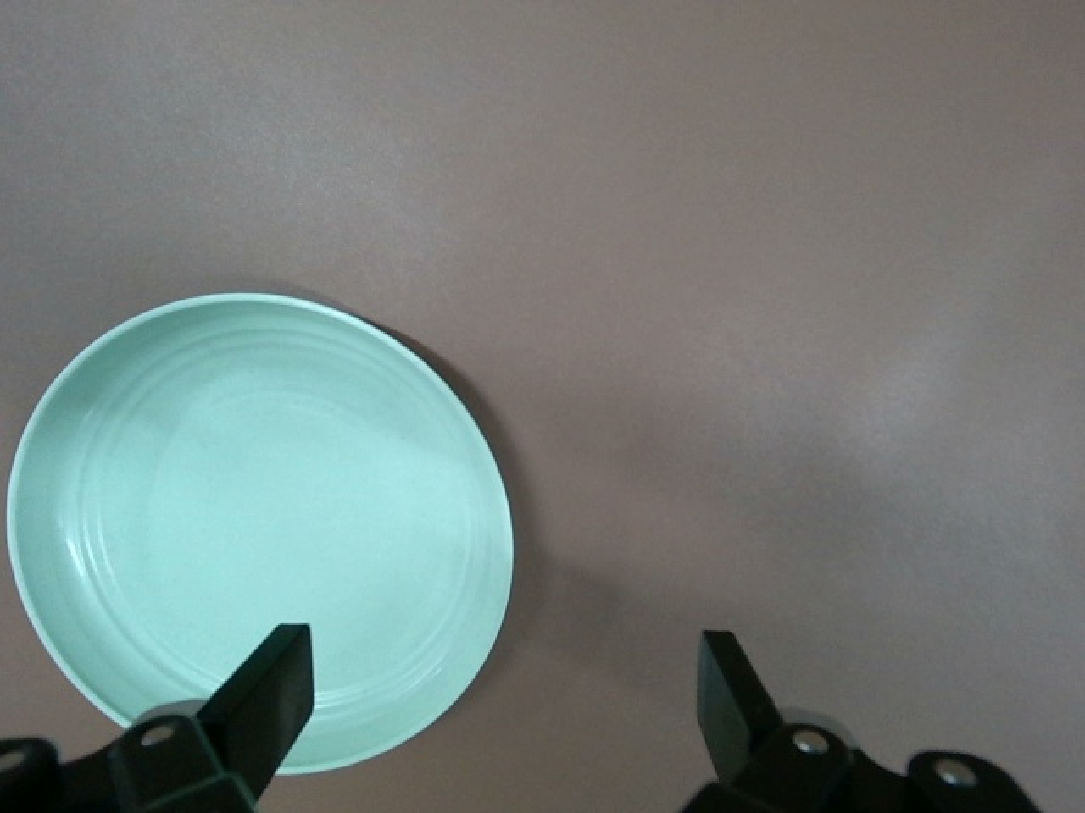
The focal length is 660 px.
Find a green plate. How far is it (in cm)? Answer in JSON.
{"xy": [255, 525], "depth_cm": 28.1}
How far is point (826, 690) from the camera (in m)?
0.30
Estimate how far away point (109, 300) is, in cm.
27.0
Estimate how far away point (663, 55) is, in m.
0.26
